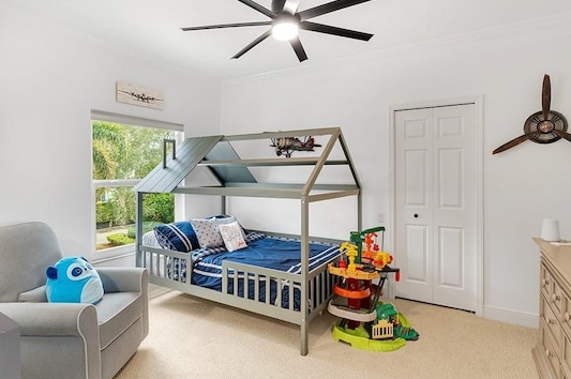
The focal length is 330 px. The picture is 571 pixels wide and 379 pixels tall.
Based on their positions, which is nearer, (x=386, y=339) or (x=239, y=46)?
(x=386, y=339)

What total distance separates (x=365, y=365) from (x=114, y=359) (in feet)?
5.56

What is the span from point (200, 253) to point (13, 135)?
1.86 m

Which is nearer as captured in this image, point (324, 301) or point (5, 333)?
point (5, 333)

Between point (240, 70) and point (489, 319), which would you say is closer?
point (489, 319)

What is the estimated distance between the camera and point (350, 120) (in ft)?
12.4

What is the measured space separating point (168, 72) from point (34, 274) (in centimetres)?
254

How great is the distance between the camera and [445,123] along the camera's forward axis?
335 cm

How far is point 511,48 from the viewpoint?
3004mm

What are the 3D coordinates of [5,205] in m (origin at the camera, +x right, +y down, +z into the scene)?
(-2.17, 0.12, 2.44)

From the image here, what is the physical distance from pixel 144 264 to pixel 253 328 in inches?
52.2

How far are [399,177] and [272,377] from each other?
231cm

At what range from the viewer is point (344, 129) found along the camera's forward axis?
380 cm

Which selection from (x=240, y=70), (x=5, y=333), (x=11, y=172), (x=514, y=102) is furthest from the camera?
(x=240, y=70)

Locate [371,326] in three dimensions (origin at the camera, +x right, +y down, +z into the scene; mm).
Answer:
(687, 1106, 2770)

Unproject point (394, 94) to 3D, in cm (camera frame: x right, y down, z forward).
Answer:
(115, -101, 353)

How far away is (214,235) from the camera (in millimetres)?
3578

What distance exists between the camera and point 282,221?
4.24 m

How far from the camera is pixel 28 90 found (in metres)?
2.54

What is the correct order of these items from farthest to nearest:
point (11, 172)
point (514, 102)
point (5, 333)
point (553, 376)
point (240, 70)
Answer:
point (240, 70), point (514, 102), point (11, 172), point (553, 376), point (5, 333)

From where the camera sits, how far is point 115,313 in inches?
83.3

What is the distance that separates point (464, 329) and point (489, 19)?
2.67 m

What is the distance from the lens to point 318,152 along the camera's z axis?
158 inches
